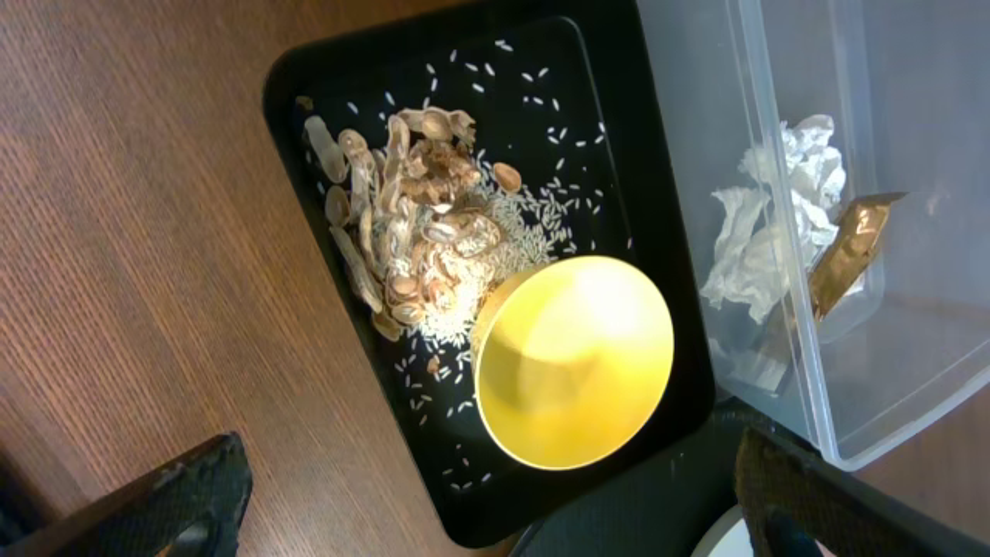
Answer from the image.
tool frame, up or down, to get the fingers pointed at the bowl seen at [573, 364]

down

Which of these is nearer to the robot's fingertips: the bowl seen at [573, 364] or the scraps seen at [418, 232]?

scraps

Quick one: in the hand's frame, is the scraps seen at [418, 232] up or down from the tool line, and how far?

2.2 cm down

